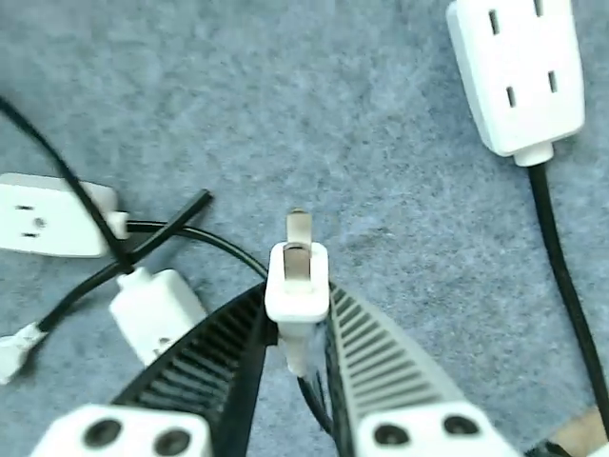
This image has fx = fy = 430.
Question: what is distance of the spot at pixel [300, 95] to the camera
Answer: I'd say 0.159 m.

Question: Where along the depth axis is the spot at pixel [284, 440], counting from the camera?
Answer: 0.216 m.

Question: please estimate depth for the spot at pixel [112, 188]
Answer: Looks like 0.185 m.

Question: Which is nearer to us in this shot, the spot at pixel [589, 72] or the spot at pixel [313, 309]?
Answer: Closer: the spot at pixel [313, 309]

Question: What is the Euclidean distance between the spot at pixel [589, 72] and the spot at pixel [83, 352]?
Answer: Somewhere around 0.252 m.

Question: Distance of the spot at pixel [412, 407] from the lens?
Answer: 0.080 m, roughly.

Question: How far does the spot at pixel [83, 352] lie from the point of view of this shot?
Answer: Close to 0.224 m.

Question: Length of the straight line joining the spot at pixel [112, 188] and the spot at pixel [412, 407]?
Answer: About 0.156 m, straight-line.

